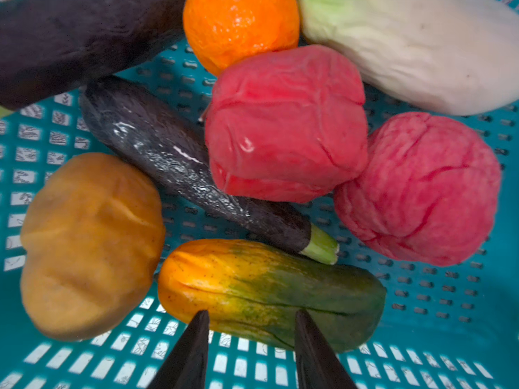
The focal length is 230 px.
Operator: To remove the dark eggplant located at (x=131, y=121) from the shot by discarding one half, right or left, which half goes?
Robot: left
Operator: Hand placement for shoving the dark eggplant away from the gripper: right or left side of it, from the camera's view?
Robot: right
